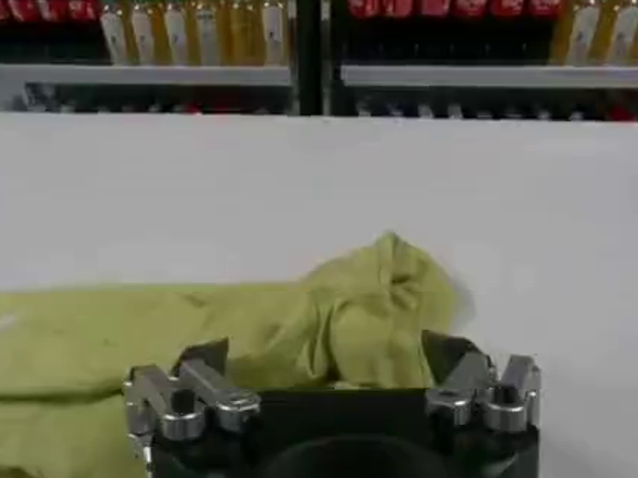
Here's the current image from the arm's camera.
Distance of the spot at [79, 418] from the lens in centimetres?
23.7 centimetres
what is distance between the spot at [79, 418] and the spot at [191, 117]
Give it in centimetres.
43.7 centimetres
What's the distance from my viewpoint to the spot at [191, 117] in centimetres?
60.3 centimetres
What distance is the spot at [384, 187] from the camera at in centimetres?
44.2 centimetres
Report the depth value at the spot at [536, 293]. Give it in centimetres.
31.4 centimetres
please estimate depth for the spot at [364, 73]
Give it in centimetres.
103.5 centimetres
